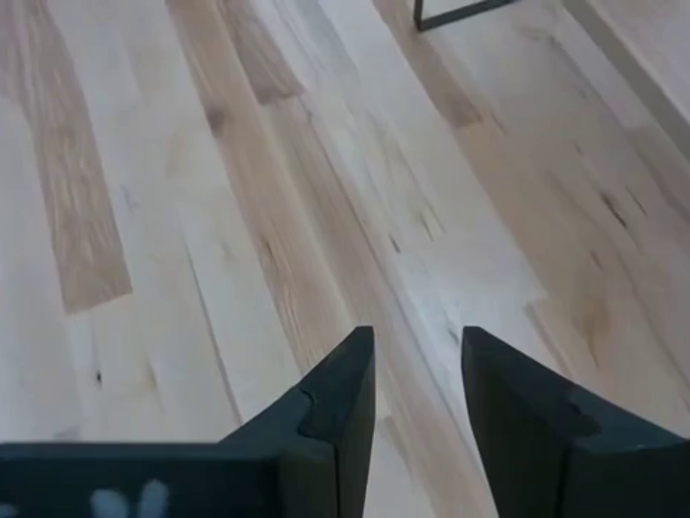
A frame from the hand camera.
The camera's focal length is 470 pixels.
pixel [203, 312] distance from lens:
32 centimetres
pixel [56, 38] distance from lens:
43 centimetres
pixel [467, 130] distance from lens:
37 centimetres
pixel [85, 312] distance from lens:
33 centimetres
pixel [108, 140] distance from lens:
38 centimetres
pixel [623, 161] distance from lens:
35 centimetres
